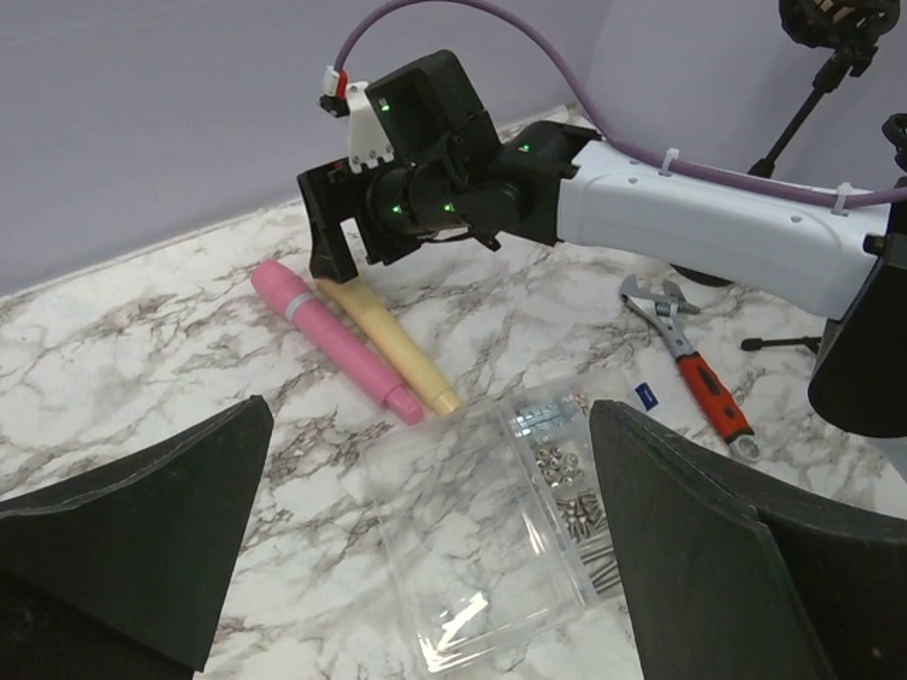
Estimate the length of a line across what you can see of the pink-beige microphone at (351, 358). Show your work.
Actual size ≈ 23.2 cm
Endpoints: (258, 265), (415, 422)
Size in the image = √((415 - 258)² + (422 - 265)²) = 222 px
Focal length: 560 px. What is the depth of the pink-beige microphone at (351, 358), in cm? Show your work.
Depth = focal length · actual size / size in the image = 560 · 23.2 / 222 = 58.5 cm
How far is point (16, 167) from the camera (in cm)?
49.1
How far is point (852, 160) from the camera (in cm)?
65.2
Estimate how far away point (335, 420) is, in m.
0.53
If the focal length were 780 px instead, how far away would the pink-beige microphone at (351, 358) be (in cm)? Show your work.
Depth = focal length · actual size / size in the image = 780 · 23.2 / 222 = 81.5 cm
